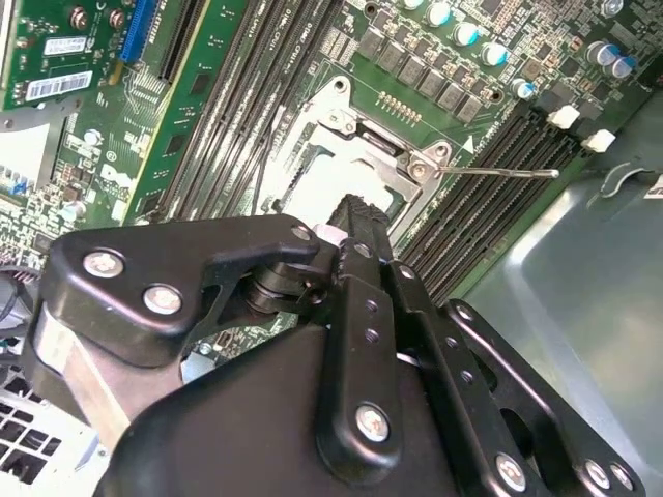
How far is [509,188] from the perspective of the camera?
0.645 feet

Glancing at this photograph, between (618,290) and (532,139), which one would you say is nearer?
(618,290)

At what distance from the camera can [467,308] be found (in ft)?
0.407

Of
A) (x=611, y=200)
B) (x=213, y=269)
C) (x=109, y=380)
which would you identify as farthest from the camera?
(x=611, y=200)

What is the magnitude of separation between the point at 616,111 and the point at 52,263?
21.7 centimetres

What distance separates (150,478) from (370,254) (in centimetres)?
8.8

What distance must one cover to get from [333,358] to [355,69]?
143 mm

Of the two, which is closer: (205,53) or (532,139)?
(205,53)

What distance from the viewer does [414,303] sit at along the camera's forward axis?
0.111m

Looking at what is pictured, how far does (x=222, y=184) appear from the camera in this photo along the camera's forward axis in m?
0.207

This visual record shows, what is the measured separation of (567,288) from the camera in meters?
0.174

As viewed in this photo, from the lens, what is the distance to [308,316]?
11.2 centimetres

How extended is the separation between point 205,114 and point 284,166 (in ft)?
0.141

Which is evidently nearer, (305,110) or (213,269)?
(213,269)

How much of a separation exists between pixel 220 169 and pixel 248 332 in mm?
108

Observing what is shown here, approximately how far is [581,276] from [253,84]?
16.4cm

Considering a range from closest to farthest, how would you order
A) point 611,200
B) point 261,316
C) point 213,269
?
point 213,269
point 261,316
point 611,200

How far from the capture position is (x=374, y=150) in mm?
191

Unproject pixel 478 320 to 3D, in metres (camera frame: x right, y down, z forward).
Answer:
(0.044, 0.022, 0.120)

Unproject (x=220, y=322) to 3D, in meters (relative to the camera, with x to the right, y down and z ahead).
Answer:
(-0.026, 0.018, 0.098)

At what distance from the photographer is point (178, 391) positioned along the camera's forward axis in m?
0.061

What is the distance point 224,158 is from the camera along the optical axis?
0.201 m

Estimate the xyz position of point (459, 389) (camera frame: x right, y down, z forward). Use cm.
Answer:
(2.5, 2.8, 7.9)
